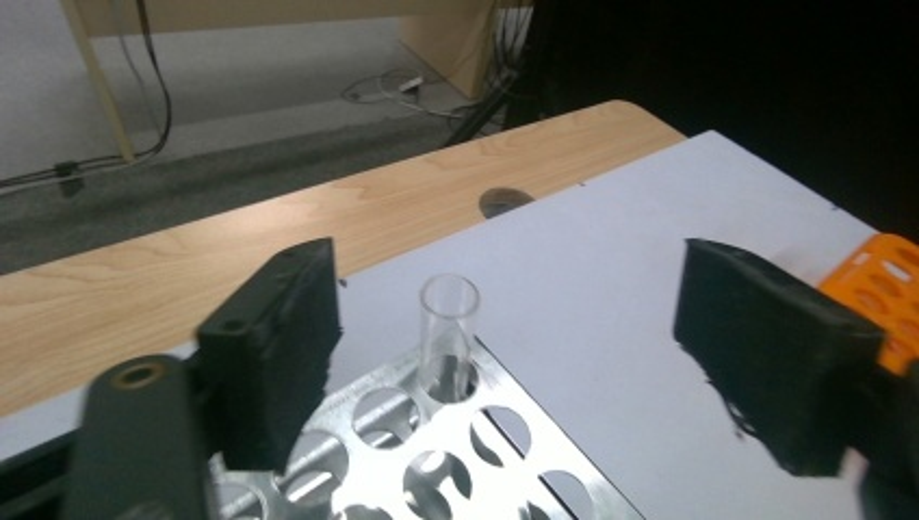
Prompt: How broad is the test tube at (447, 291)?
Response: 1.4 centimeters

